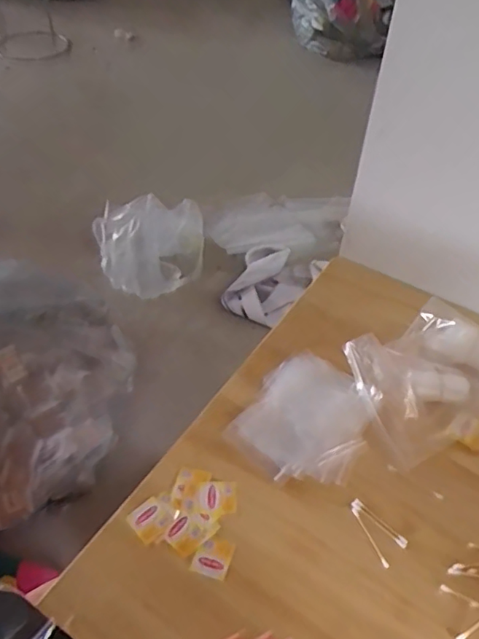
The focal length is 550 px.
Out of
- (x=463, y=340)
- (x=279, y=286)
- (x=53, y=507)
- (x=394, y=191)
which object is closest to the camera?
(x=463, y=340)

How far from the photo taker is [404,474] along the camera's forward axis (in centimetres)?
66.1

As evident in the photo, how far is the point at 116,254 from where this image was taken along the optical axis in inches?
60.68

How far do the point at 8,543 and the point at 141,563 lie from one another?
0.621 m

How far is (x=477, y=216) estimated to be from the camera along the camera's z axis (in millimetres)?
834

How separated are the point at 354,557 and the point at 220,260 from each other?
3.863 feet

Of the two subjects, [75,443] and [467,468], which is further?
[75,443]

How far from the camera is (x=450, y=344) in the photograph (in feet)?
2.524

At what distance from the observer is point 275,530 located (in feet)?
2.026

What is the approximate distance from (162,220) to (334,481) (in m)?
1.058

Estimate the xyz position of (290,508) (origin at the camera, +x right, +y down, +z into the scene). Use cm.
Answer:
(6.0, 22.1, 63.7)

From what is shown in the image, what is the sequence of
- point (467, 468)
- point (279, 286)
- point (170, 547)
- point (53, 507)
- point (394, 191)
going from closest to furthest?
point (170, 547) → point (467, 468) → point (394, 191) → point (53, 507) → point (279, 286)

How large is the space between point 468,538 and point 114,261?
46.92 inches

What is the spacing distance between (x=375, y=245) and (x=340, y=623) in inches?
21.93

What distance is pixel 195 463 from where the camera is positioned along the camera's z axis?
2.190ft

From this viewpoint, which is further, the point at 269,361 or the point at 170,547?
the point at 269,361

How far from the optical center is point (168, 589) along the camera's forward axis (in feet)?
1.894

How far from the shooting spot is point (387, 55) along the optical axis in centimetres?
70.8

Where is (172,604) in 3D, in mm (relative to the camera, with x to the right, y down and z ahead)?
(-69, 297, 568)

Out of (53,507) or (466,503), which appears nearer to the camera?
(466,503)

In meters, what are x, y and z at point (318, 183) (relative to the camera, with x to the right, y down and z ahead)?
(0.324, -0.553, 2.233)

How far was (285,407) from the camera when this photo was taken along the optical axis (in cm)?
71.5

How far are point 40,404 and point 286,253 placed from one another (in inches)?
33.85
